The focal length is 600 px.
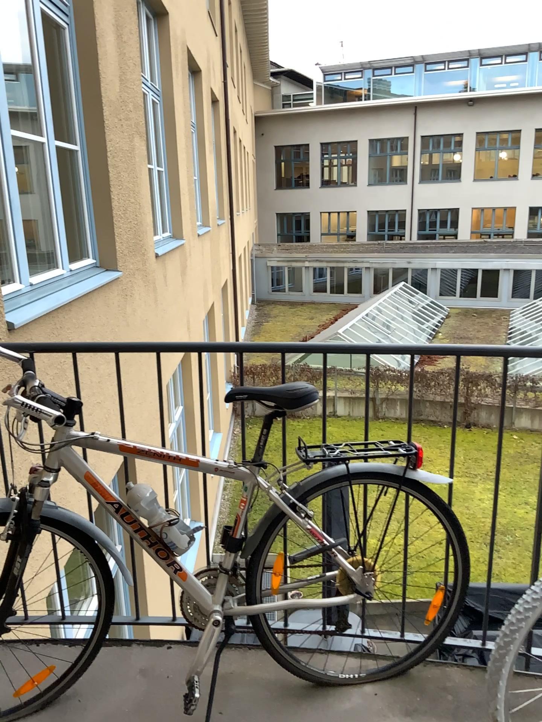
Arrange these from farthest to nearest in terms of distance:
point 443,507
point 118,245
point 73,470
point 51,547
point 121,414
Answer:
point 118,245, point 121,414, point 51,547, point 443,507, point 73,470

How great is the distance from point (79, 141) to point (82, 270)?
0.89 m

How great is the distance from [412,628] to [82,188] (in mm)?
3218

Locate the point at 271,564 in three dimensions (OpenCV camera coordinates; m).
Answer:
(0.00, 0.62, 1.75)

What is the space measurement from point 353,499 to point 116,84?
3.39 meters

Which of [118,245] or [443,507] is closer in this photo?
[443,507]

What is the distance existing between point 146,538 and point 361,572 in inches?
24.8

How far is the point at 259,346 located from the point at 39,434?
1028mm

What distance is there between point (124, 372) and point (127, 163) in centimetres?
149

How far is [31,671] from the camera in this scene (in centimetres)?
181

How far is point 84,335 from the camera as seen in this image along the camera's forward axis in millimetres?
3596

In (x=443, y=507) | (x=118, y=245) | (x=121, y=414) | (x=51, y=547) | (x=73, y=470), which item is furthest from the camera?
(x=118, y=245)

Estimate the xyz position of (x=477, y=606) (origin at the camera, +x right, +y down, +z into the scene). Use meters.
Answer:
(0.65, 0.79, 1.87)

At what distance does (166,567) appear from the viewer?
1709 mm

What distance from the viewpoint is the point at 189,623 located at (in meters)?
1.83

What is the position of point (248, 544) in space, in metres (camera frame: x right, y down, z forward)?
(-0.06, 0.56, 1.74)

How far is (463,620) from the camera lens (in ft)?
6.22

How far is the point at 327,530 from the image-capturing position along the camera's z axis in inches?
72.2

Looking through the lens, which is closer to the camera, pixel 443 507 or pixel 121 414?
pixel 443 507

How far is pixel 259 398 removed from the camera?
66.3 inches

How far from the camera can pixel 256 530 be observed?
5.68ft

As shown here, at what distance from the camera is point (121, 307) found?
4.19 m
